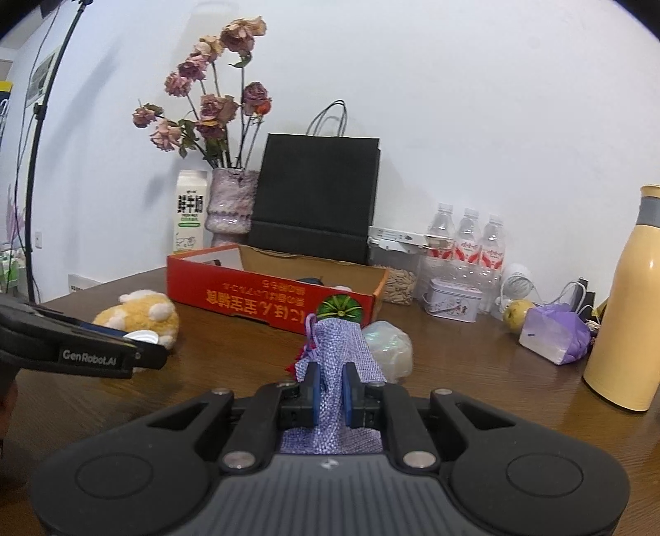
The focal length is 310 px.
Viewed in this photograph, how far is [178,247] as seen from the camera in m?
0.626

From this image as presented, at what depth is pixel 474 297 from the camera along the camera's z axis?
550 mm

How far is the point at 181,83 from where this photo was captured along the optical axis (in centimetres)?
51.1

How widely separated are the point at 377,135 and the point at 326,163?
0.175m

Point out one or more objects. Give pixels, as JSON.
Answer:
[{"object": "lilac mesh pouch", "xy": [336, 351]}]

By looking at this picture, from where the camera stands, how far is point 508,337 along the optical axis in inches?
19.70

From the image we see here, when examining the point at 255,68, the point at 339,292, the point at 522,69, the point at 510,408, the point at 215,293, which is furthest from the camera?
the point at 255,68

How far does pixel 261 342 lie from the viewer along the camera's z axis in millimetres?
365

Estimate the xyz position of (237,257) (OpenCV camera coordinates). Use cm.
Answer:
(-20.1, -8.7, 63.4)

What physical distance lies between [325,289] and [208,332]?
0.158 metres

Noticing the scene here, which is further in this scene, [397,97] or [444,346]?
[397,97]

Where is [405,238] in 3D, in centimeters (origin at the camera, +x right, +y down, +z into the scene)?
(14.0, -11.1, 56.2)

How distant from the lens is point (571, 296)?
0.611 metres

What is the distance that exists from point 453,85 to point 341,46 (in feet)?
0.988

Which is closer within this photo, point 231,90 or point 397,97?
point 397,97

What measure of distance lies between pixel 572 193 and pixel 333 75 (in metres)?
0.671

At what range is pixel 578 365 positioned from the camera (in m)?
0.389

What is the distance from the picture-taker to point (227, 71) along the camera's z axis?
66.5 centimetres
